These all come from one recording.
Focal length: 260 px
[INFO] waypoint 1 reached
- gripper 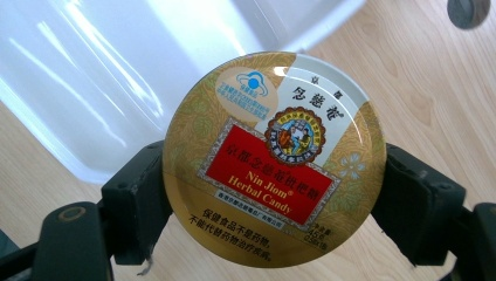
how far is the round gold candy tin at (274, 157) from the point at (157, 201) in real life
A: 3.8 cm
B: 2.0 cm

A

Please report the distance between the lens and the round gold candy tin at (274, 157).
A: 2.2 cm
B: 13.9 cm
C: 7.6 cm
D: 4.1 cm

C

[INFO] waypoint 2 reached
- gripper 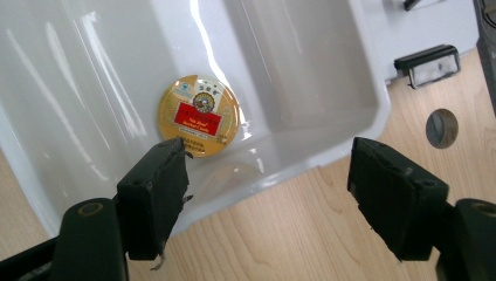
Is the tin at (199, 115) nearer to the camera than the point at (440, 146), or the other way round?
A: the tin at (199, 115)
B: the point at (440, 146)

A

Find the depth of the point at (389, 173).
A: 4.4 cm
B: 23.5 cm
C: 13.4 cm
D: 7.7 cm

D

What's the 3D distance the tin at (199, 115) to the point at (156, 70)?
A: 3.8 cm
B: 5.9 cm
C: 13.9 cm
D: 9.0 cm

B

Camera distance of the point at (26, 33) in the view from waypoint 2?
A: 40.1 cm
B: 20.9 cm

B

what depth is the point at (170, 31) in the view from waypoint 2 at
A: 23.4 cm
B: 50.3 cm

A

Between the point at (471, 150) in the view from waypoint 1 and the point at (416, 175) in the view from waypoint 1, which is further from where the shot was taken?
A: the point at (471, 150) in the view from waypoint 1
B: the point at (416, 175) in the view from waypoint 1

A

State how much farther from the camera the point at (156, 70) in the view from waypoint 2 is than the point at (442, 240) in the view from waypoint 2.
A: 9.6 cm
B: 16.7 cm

B

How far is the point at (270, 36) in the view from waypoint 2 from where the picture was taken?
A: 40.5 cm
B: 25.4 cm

B

